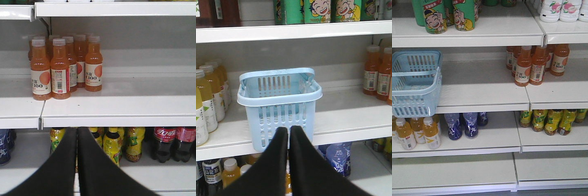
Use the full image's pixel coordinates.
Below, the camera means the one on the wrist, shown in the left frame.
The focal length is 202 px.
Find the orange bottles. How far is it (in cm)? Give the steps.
Position in the image: (61, 69)
Endpoints: (59, 38), (61, 99)
Apparent size = √((61 - 59)² + (99 - 38)²) = 61 px
Physical size ≈ 19.7 cm
Depth = focal length · physical size / apparent size = 202 · 19.7 / 61 = 65.2 cm
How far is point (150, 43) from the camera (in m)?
0.845
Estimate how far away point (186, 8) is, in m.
0.465
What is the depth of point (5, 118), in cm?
57.7
